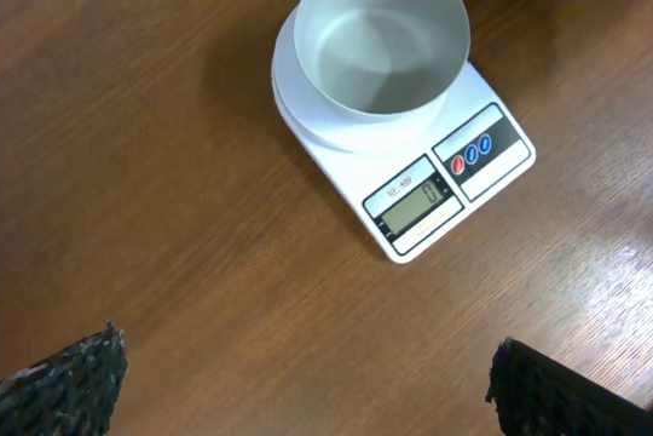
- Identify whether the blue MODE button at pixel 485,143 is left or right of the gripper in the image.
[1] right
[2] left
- 1
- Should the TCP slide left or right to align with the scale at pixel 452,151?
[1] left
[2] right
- 2
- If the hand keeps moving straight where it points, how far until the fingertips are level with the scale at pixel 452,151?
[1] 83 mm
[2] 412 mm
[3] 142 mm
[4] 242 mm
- 4
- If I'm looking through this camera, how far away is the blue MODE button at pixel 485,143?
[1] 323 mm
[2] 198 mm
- 1
